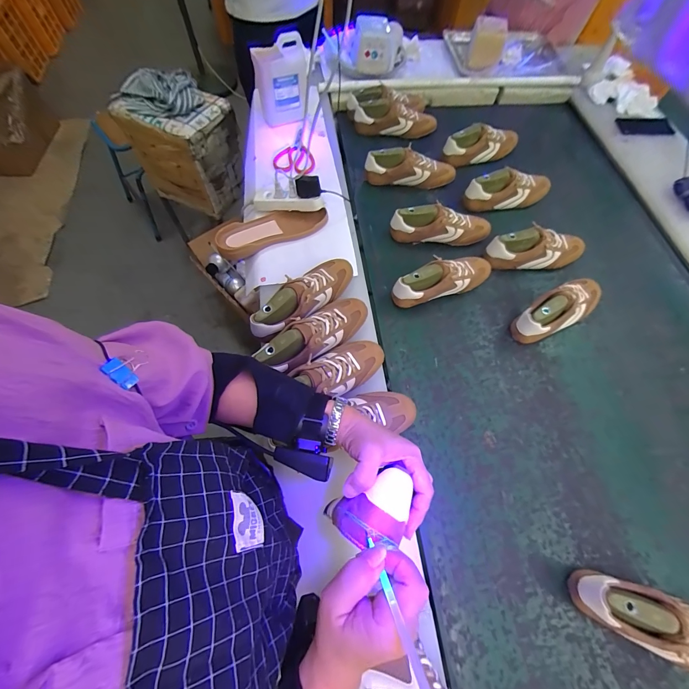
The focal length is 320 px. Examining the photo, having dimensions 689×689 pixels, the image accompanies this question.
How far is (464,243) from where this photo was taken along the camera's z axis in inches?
33.00

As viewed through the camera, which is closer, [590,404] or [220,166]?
[590,404]

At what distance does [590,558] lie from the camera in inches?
22.52

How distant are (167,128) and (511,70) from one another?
48.12 inches

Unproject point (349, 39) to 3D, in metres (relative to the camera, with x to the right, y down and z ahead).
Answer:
(0.015, -1.004, 1.051)

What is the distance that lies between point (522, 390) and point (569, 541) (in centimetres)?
28.1

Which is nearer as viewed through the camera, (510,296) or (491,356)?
(491,356)

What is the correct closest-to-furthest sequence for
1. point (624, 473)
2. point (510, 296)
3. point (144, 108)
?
point (624, 473) → point (510, 296) → point (144, 108)

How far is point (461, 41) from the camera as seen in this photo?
45.78 inches

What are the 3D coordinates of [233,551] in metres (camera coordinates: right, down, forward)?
(-0.082, 0.153, 0.236)

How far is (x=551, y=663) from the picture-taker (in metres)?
0.509

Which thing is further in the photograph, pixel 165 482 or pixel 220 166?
pixel 220 166

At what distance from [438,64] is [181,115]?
95.8cm

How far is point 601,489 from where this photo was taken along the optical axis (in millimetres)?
618

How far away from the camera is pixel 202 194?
4.369 feet

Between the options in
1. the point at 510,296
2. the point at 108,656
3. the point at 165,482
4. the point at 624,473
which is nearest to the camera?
the point at 108,656

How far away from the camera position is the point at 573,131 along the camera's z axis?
102.4 cm

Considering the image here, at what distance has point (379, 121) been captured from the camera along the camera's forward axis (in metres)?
1.003

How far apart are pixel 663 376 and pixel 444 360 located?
49.4 cm

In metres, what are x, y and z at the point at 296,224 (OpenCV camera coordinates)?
(-0.120, -0.296, 0.789)

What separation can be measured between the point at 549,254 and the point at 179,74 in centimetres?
142.6

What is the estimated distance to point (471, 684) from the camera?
0.483 meters

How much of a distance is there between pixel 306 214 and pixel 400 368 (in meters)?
0.449
